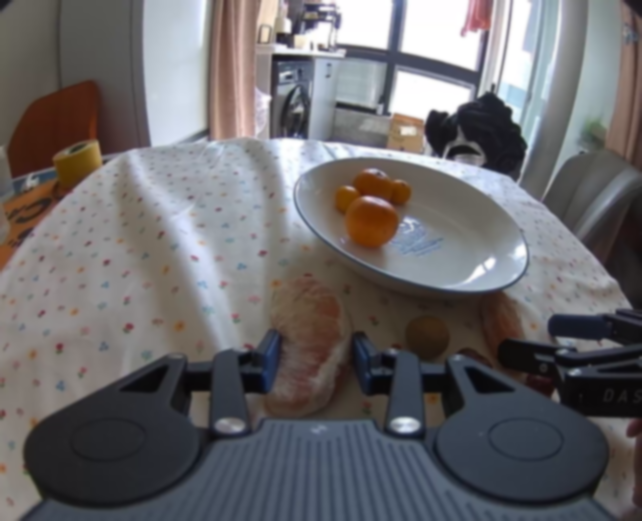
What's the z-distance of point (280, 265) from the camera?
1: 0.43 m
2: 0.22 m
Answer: 2: 0.22 m
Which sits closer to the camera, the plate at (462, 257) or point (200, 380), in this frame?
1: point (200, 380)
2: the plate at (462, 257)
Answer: 1: point (200, 380)
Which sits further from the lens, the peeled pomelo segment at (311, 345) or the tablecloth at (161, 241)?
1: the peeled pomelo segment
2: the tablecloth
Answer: 2: the tablecloth
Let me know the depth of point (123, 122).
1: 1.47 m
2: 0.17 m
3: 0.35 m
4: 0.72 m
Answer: 4: 0.72 m
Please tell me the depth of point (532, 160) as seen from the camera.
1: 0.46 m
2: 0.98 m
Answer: 2: 0.98 m
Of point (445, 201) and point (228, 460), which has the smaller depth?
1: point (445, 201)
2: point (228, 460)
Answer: 2: point (228, 460)
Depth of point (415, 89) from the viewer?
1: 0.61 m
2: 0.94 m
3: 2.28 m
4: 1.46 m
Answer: 3: 2.28 m
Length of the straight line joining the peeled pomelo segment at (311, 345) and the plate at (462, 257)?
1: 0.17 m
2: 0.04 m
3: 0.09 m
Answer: 1: 0.17 m
